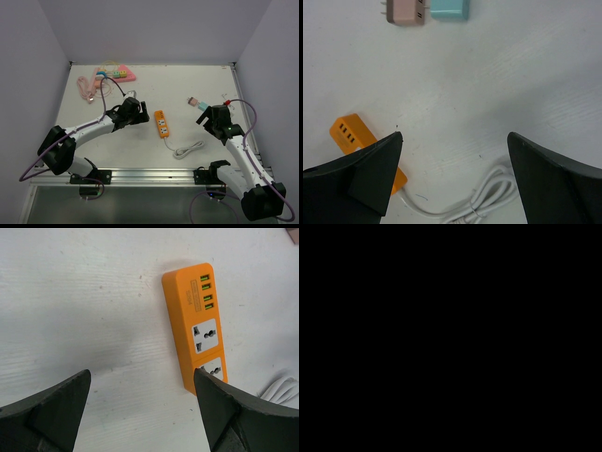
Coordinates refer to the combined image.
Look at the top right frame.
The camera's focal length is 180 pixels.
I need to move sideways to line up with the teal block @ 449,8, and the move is 0.3in left.
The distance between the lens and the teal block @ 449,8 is 8.4in.
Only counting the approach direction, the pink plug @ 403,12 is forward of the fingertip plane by 6.7in.
